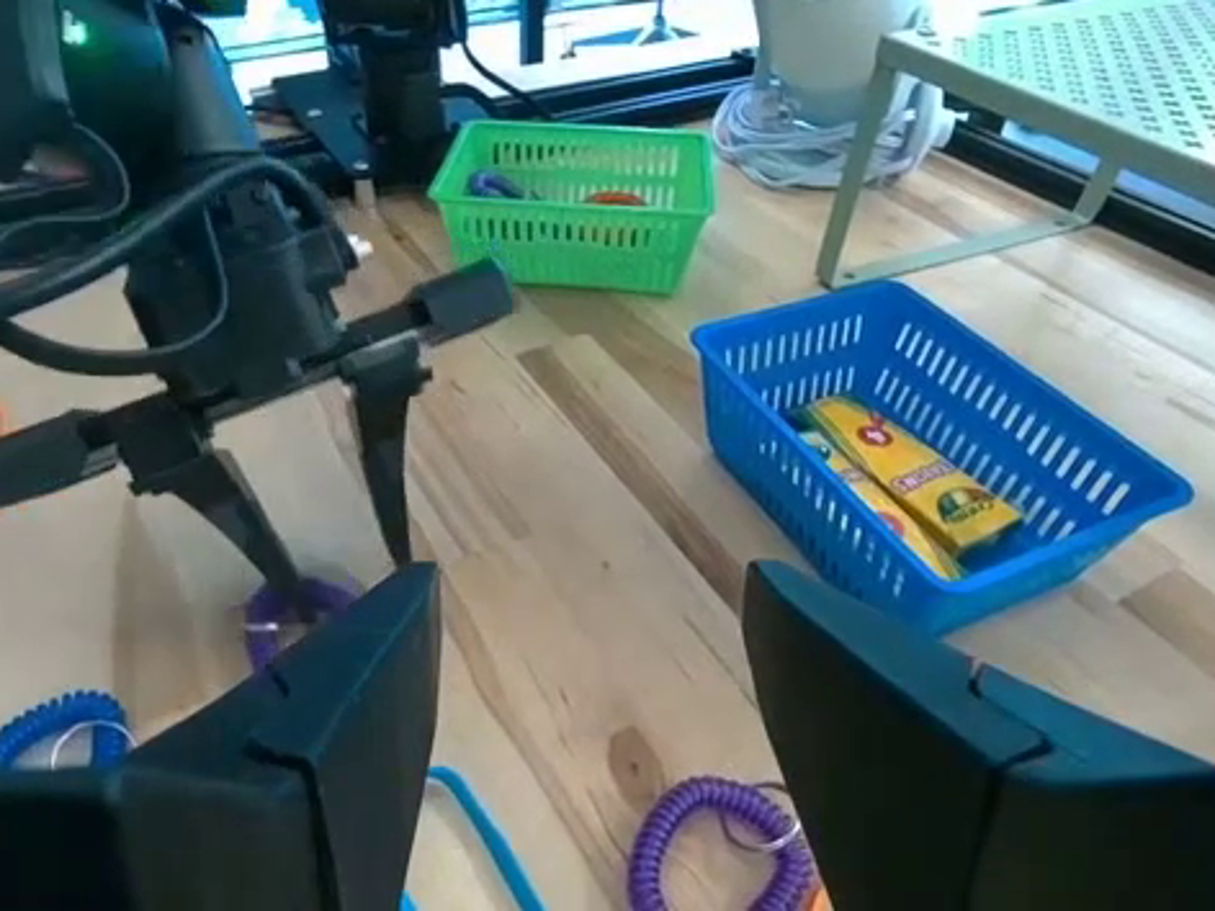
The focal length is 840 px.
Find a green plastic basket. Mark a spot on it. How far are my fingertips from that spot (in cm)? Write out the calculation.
Where the fingertips would meet: at (610, 588), depth ≈ 10.9 cm
Green plastic basket: at (559, 240), depth ≈ 45.7 cm
Forward = object depth − fingertip depth = 45.7 − 10.9 = 34.8 cm
Right of the fingertips ≈ 0.6 cm
Down from the fingertips ≈ -13.1 cm
Straight-line distance = √(forward² + right² + down²) = √(34.8² + 0.6² + (-13.1)²) = 37.2 cm
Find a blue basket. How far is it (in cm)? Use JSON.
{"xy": [863, 343], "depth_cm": 38.7}
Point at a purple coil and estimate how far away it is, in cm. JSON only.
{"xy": [704, 793], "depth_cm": 25.1}
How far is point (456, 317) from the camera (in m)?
0.29
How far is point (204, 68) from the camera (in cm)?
26.0
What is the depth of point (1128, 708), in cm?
28.1
